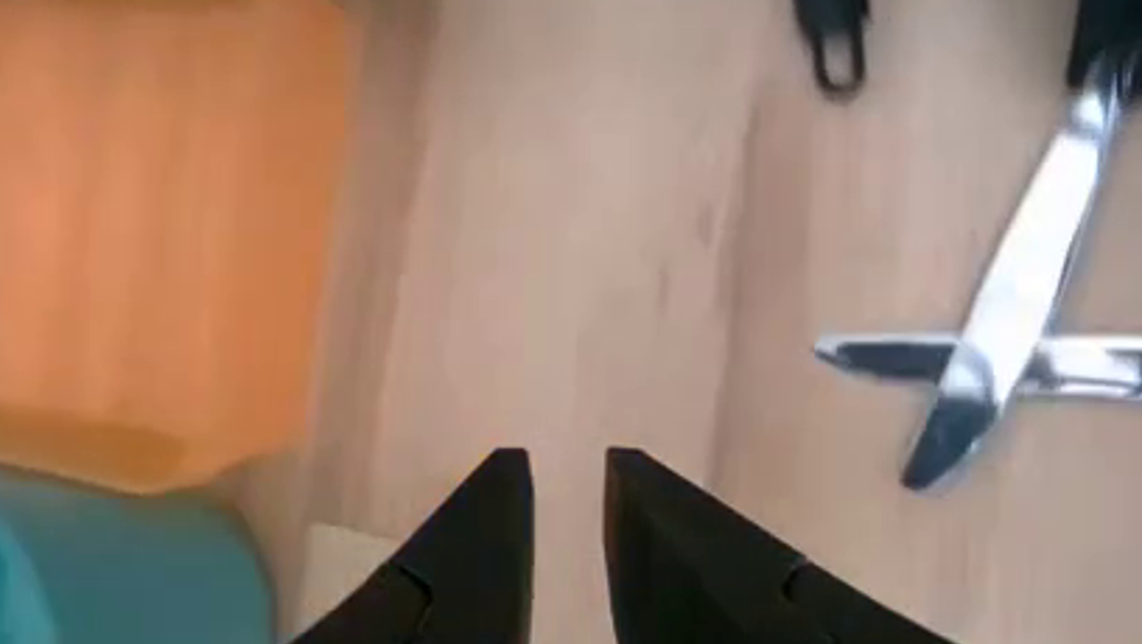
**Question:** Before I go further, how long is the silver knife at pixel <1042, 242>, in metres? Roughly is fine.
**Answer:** ~0.12 metres.

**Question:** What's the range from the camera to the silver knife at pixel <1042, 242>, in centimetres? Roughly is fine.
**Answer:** ~25 centimetres.

